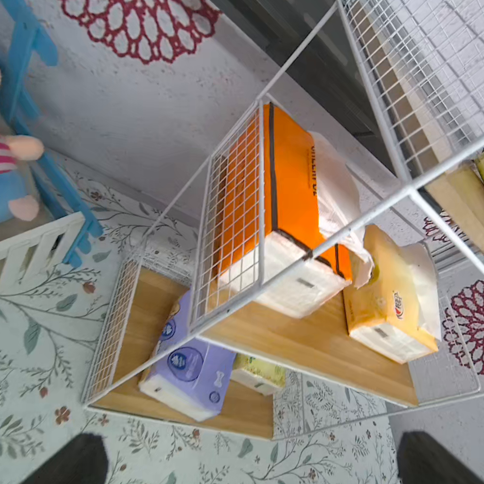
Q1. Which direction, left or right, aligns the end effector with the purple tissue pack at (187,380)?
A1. left

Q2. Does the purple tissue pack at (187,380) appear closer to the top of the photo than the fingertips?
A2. yes

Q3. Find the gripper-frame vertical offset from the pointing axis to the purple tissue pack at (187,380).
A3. down by 8.4 inches

